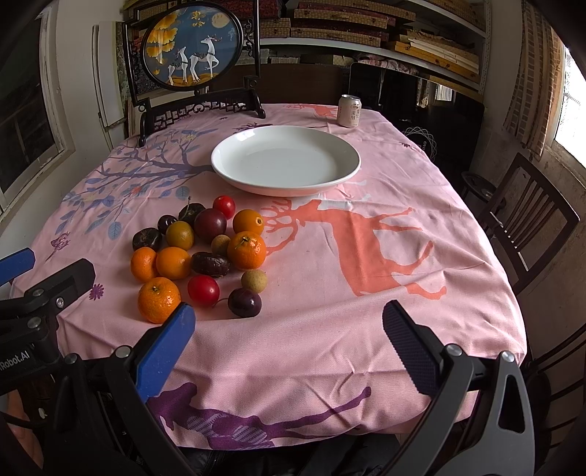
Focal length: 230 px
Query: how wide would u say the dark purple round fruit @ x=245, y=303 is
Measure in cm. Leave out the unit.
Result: 3.0
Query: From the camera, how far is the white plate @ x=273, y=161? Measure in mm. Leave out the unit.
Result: 390
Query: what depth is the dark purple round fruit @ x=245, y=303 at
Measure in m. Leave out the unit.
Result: 0.183
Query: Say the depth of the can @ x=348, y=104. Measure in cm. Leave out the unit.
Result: 51.9
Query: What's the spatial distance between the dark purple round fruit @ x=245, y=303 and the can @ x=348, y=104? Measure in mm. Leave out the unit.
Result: 571
